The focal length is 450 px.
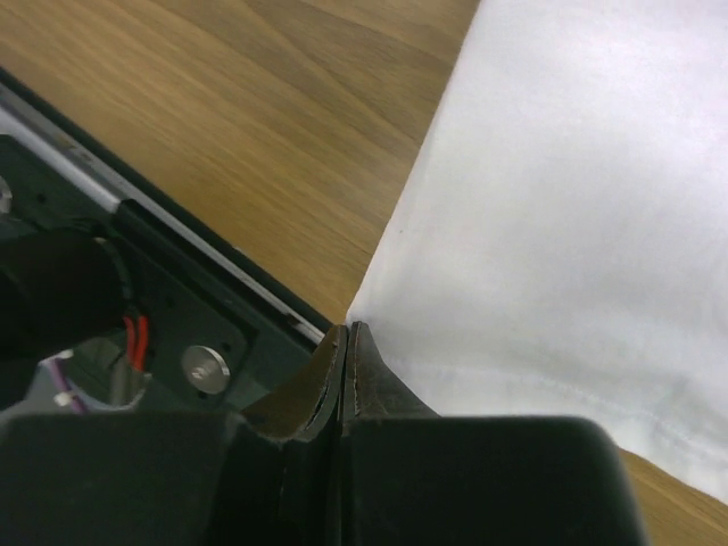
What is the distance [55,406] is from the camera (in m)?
0.323

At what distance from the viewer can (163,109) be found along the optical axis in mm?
219

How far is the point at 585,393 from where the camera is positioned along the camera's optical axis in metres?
0.179

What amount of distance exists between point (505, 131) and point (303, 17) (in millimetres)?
94

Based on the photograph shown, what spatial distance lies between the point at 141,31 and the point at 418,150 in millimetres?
146

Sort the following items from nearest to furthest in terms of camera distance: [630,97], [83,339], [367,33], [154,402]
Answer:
[630,97], [367,33], [83,339], [154,402]

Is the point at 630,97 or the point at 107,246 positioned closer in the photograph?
the point at 630,97

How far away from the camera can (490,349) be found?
18.6cm

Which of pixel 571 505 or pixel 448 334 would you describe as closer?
pixel 571 505

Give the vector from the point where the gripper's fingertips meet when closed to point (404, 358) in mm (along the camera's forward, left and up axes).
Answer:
(50, -22, -17)

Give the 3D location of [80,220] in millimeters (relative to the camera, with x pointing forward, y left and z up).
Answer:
(247, 159, 31)

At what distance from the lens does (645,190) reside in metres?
0.152

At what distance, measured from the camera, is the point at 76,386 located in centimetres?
30.3

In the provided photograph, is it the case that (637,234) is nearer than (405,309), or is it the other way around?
(637,234)

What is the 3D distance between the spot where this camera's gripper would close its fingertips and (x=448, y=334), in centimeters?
5.7

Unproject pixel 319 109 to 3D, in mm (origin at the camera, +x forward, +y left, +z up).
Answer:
(190, 20, 70)

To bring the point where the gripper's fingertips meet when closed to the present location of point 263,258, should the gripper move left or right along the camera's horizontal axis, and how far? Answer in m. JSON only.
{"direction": "left", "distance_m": 0.046}

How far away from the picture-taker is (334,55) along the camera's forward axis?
180mm

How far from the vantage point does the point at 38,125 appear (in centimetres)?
25.4

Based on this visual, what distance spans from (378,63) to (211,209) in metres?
0.110

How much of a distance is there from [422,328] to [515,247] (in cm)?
5.1

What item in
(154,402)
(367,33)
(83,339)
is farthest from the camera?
(154,402)

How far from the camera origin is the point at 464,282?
180mm

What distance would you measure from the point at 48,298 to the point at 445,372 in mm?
184

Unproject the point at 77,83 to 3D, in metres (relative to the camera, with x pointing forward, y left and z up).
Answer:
(0.233, 0.151, 0.101)

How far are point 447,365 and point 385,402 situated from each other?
0.118 metres

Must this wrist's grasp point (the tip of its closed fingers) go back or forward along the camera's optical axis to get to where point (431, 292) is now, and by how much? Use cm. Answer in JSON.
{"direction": "forward", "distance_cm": 3.6}
